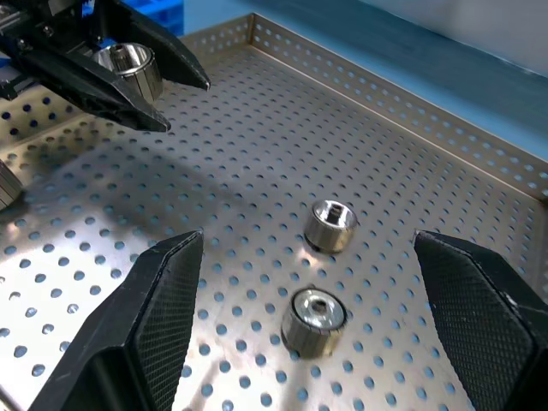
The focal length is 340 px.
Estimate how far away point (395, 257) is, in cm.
27.2
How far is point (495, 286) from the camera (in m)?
0.068
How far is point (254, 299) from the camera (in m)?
0.226
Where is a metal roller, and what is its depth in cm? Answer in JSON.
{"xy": [314, 320], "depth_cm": 19.7}
